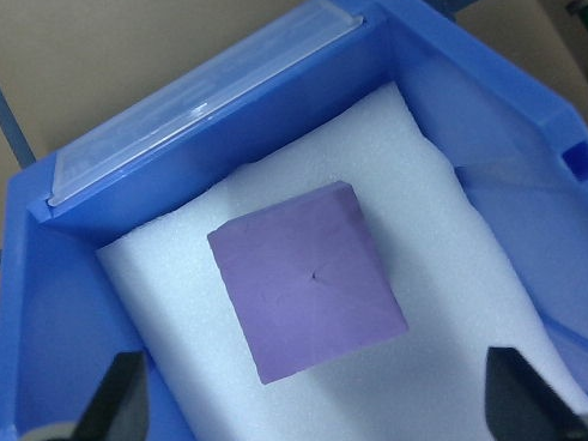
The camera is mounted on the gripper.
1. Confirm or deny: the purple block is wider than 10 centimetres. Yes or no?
no
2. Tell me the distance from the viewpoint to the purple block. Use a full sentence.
The depth at the purple block is 20.5 centimetres.
